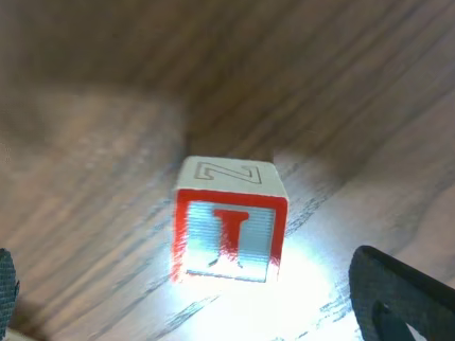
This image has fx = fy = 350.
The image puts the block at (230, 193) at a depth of 8.9 cm.
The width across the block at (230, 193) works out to 2.9 cm.
